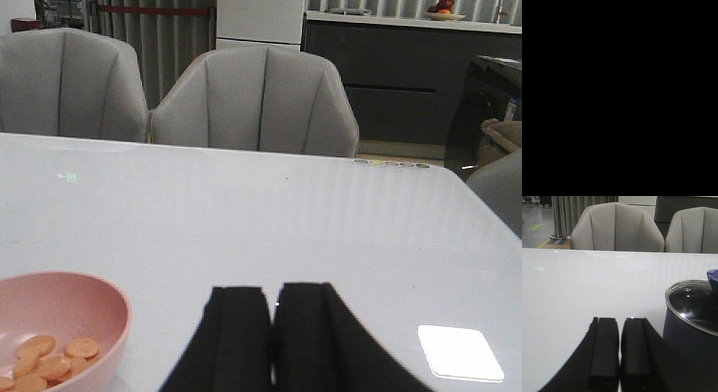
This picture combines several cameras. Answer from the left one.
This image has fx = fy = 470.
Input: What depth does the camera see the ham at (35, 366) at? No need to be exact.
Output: Along the camera's viewing axis, the ham at (35, 366) is 0.34 m out.
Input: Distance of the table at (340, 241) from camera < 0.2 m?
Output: No
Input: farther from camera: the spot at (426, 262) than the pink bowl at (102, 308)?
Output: Yes
